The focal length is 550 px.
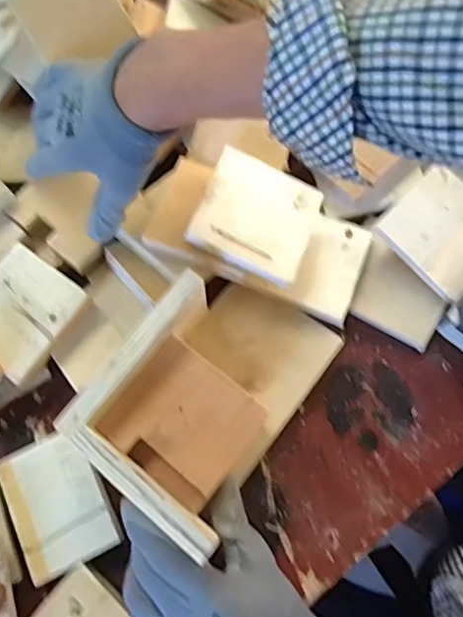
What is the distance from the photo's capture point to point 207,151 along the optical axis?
0.47 metres

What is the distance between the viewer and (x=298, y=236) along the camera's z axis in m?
0.45

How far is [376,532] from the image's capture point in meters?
0.43

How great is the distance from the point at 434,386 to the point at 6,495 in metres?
0.35

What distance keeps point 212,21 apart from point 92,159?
250 millimetres

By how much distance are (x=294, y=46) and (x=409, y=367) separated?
28.9 centimetres

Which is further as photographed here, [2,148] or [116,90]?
[2,148]

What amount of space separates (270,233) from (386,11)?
0.20m

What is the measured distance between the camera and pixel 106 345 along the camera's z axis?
45.3 centimetres

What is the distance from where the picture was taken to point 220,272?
43.6 centimetres

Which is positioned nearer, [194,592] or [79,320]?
[194,592]

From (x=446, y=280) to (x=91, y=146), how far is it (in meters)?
0.31

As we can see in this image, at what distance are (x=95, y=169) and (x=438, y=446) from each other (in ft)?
1.11

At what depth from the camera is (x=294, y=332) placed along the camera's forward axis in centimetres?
46.1

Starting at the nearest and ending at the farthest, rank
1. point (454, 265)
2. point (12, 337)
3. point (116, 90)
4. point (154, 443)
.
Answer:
point (116, 90) → point (154, 443) → point (12, 337) → point (454, 265)

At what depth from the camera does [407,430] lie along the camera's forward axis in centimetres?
45.5

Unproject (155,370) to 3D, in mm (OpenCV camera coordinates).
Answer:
(-55, 44, 398)

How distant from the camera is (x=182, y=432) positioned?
0.39 meters

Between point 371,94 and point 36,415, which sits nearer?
point 371,94

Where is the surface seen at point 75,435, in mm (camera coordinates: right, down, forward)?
(-102, 82, 359)

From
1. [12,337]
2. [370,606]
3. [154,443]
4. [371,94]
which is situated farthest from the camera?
[370,606]

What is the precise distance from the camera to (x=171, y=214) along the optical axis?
1.475 feet

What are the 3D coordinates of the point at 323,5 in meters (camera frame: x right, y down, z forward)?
(0.046, -0.151, 0.267)
